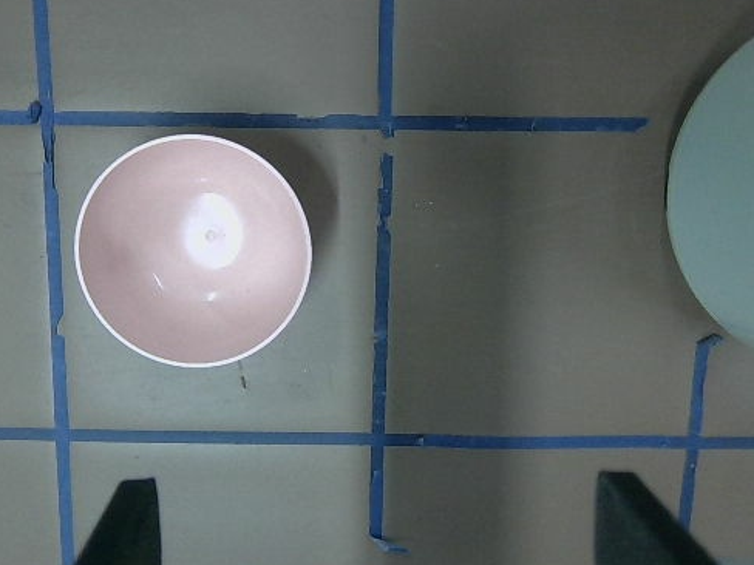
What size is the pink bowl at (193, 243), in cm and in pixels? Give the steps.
Real size ~ 15.1 cm
Edge pixels: (109, 167), (276, 334)
Apparent size = sqrt((276 - 109)**2 + (334 - 167)**2) = 236 px
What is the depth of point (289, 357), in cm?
53.5
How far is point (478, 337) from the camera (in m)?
0.53
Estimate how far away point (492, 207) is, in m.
0.52
